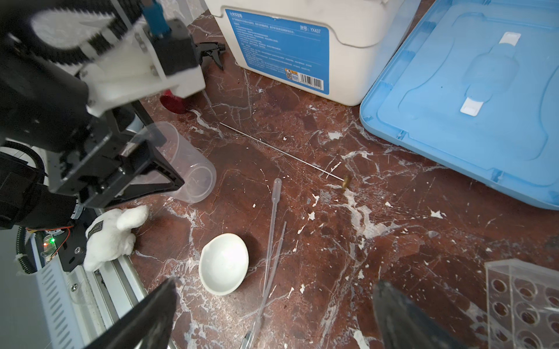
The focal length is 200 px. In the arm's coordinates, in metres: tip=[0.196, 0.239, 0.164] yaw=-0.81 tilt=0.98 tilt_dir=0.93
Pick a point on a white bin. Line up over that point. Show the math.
White bin: at (325, 45)
Spot straight below the gripper: (303, 287)
Offset right in the picture ≈ 0.060 m
Offset up in the picture ≈ 0.254 m
Picture right, in the arm's axes = (cos(yaw), sin(yaw)) = (cos(-0.81), sin(-0.81)) = (0.689, -0.724)
Picture up, in the arm's axes = (-sin(yaw), cos(yaw)) = (0.724, 0.689)
Move = offset right · picture right + offset up · picture up = 0.060 · (0.689, -0.724) + 0.254 · (0.724, 0.689) = (0.225, 0.132) m
Goal = tip + move = (0.196, 0.239) + (0.225, 0.132) = (0.421, 0.371) m
Distance to move = √(0.225² + 0.132²) = 0.261 m
Lined up already (within 0.02 m)? 0.261 ≥ 0.02, so no
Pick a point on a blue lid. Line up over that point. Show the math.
Blue lid: at (461, 99)
Spot straight below the gripper: (303, 287)
Offset right in the picture ≈ 0.239 m
Offset up in the picture ≈ 0.213 m
Picture right, in the arm's axes = (cos(yaw), sin(yaw)) = (cos(-0.81), sin(-0.81)) = (0.689, -0.724)
Picture up, in the arm's axes = (-sin(yaw), cos(yaw)) = (0.724, 0.689)
Move = offset right · picture right + offset up · picture up = 0.239 · (0.689, -0.724) + 0.213 · (0.724, 0.689) = (0.319, -0.026) m
Goal = tip + move = (0.196, 0.239) + (0.319, -0.026) = (0.515, 0.213) m
Distance to move = √(0.319² + (-0.026)²) = 0.320 m
Lined up already (within 0.02 m)? 0.320 ≥ 0.02, so no
